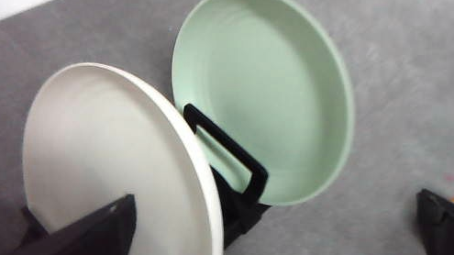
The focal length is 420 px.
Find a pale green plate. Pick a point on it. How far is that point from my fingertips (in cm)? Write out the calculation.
Where the fingertips would meet: pixel (277, 205), depth ≈ 13.3 cm
Pale green plate: pixel (257, 63), depth ≈ 38.0 cm
Forward = object depth − fingertip depth = 38.0 − 13.3 = 24.7 cm
Right of the fingertips ≈ -1.8 cm
Down from the fingertips ≈ -8.0 cm
Distance = √(forward² + right² + down²) = √(24.7² + (-1.8)² + (-8.0)²) = 26.0 cm
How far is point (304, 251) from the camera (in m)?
0.402
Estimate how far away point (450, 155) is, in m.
0.501
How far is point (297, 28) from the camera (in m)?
0.335
